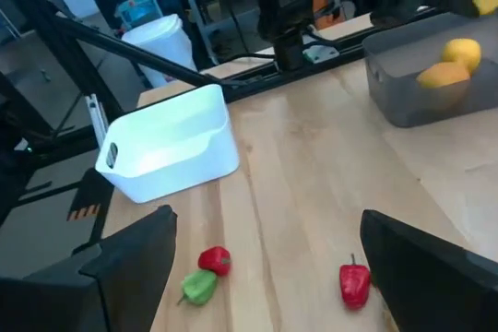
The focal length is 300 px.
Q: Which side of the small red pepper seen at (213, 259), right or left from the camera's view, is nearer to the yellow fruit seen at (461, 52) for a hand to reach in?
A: right
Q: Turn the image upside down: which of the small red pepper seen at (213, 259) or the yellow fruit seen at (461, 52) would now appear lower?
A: the yellow fruit
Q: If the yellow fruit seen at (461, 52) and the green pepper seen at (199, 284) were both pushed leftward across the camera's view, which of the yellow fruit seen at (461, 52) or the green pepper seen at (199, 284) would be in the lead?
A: the green pepper
